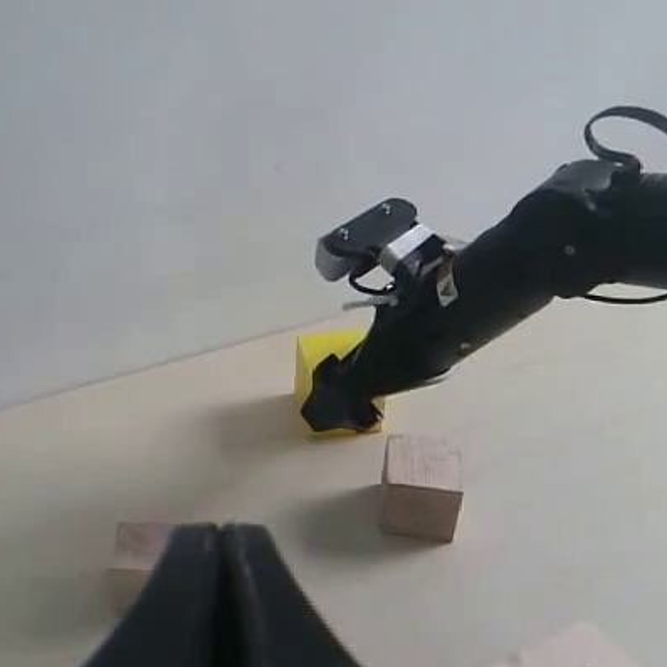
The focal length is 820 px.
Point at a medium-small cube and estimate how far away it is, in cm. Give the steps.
Pixel: (425, 486)
Endpoints: (415, 536), (428, 438)
Apparent span = sqrt((428 - 415)**2 + (536 - 438)**2) = 99 px
Actual span ~ 6.8 cm
Depth = focal length * actual span / apparent span = 820 * 6.8 / 99 = 56.3 cm
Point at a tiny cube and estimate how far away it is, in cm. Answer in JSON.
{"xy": [136, 555], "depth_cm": 51.1}
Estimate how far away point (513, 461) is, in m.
0.631
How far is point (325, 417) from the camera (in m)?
0.611
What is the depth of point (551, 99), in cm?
76.2
